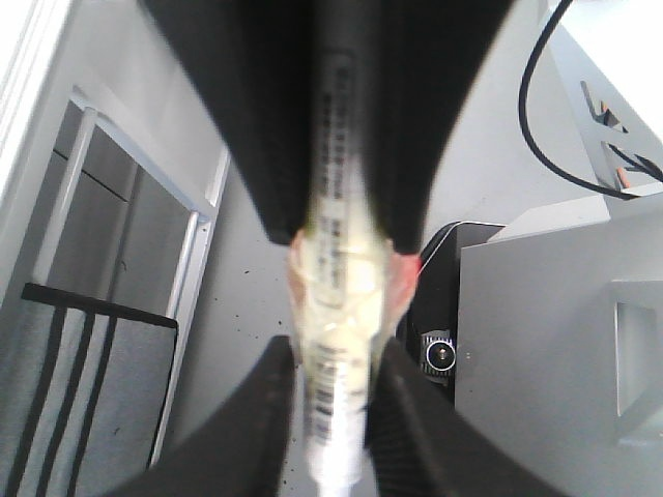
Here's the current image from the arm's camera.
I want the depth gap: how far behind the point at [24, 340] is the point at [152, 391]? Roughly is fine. about 0.22 m
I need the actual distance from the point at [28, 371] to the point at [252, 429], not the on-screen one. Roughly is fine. about 0.34 m
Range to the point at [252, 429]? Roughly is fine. about 0.08 m
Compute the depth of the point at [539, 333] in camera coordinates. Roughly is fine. about 0.59 m
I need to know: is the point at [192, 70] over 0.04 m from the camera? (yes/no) yes
